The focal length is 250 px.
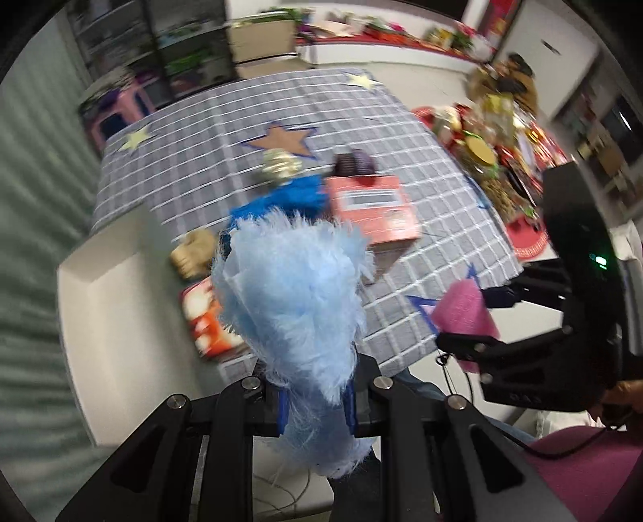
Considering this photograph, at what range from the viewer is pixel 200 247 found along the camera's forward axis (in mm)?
313

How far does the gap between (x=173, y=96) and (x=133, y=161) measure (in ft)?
4.35

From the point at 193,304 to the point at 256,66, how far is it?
4.860ft

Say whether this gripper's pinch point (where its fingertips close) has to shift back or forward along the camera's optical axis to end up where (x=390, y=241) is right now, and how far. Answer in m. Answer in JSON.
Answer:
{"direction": "forward", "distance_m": 0.083}

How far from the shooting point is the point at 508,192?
574 millimetres

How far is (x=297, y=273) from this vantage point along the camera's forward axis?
0.08 metres

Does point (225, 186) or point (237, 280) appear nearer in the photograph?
point (237, 280)

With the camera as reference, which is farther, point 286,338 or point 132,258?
point 132,258

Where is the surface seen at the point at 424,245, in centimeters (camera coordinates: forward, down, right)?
(38.2, -4.6, 18.2)

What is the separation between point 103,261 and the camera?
30.0cm

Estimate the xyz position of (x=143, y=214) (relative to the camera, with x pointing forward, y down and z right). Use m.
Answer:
(0.286, -0.086, -0.248)

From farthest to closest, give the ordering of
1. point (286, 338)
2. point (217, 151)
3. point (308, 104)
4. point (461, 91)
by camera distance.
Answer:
point (461, 91) > point (308, 104) > point (217, 151) > point (286, 338)

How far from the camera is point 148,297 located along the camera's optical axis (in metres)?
0.32

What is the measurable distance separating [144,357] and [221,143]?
42.0 centimetres

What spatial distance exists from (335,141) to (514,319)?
1174mm

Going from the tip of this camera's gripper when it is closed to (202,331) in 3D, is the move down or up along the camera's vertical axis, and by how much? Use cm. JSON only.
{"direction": "down", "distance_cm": 3.0}

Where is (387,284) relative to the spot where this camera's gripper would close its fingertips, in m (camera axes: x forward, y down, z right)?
(0.224, -0.018, 0.106)

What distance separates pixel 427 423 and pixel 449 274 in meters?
0.36

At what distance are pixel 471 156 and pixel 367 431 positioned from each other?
0.71 m

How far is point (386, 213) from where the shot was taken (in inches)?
8.65

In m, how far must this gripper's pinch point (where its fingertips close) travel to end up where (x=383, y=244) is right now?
0.12

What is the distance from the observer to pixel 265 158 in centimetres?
36.0

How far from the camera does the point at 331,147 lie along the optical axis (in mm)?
438

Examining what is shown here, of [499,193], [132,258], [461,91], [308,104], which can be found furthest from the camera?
[461,91]

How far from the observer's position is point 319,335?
0.08 meters

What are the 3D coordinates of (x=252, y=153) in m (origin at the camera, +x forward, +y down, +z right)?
(0.422, -0.230, -0.120)

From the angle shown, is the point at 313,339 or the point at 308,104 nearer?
the point at 313,339
